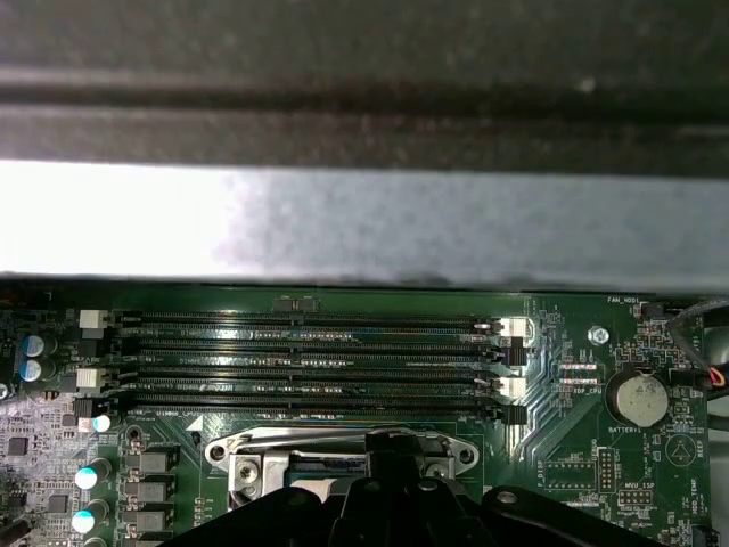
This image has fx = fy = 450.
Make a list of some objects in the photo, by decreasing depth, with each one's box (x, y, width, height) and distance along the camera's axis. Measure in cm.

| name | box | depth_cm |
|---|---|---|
| black RAM slot | [130, 377, 364, 23] | 17.0 |
| black RAM slot | [121, 349, 379, 21] | 17.0 |
| black RAM slot | [133, 392, 366, 22] | 16.9 |
| cylindrical capacitor | [19, 357, 37, 25] | 16.3 |
| cylindrical capacitor | [22, 335, 36, 23] | 16.2 |
| green motherboard | [0, 281, 711, 266] | 16.2 |
| cylindrical capacitor | [75, 458, 37, 32] | 16.2 |
| cylindrical capacitor | [72, 499, 37, 35] | 16.1 |
| cylindrical capacitor | [92, 414, 29, 19] | 16.1 |

